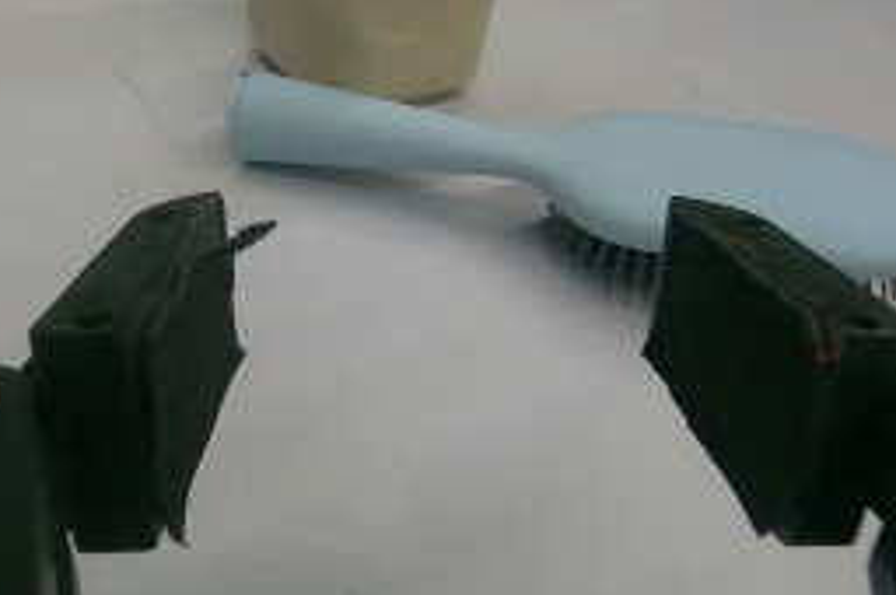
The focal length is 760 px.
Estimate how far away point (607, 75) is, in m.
0.362
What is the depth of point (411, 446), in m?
0.189
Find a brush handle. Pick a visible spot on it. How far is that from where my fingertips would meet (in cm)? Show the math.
Where the fingertips would meet: at (440, 268), depth ≈ 10.8 cm
Brush handle: at (299, 120), depth ≈ 24.7 cm
Forward = object depth - fingertip depth = 24.7 - 10.8 = 13.9 cm
Right of the fingertips ≈ -4.0 cm
Down from the fingertips ≈ -5.4 cm
Total distance = sqrt(forward^2 + right^2 + down^2) = sqrt(13.9^2 + (-4.0)^2 + (-5.4)^2) = 15.4 cm
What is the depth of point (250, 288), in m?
0.222
